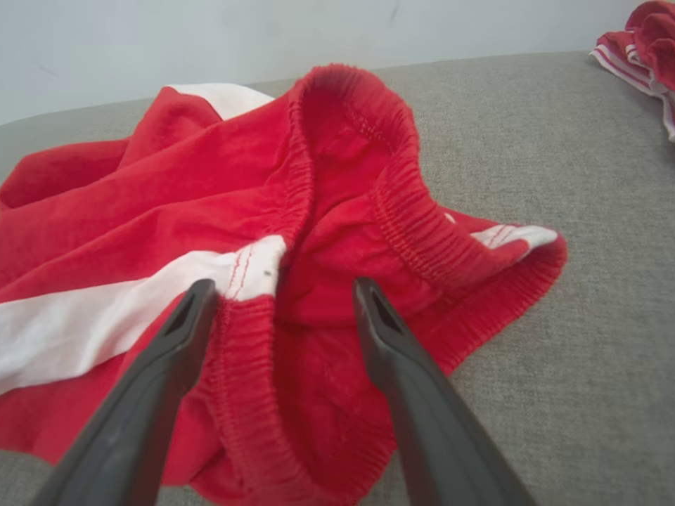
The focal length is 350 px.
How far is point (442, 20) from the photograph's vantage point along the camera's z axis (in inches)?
15.03

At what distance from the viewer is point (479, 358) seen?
0.117m

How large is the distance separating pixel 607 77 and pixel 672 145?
0.260ft

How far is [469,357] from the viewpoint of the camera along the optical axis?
0.385ft

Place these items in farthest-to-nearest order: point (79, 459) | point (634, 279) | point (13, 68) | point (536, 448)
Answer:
point (13, 68)
point (634, 279)
point (536, 448)
point (79, 459)

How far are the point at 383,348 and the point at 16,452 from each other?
0.136 metres

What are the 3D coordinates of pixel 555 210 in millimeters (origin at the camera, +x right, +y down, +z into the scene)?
(89, -17, 152)

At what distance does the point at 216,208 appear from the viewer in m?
0.122

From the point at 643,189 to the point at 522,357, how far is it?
0.334 ft

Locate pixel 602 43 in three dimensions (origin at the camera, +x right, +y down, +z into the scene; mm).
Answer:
(176, -140, 243)

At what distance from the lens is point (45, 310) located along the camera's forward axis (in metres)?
0.108

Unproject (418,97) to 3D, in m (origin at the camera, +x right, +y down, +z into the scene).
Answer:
(0.051, -0.099, 0.228)

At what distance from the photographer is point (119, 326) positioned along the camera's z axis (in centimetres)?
11.0

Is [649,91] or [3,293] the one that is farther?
[649,91]

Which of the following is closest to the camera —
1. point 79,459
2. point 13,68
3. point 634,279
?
point 79,459

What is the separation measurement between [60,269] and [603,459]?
178 mm

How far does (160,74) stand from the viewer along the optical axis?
45.2cm

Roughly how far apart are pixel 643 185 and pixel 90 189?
23.1 cm

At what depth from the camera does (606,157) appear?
0.564 ft

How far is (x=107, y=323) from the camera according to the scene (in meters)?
0.111

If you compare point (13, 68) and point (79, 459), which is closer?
point (79, 459)

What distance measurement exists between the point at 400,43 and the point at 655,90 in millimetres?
275

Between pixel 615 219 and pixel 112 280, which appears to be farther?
pixel 615 219
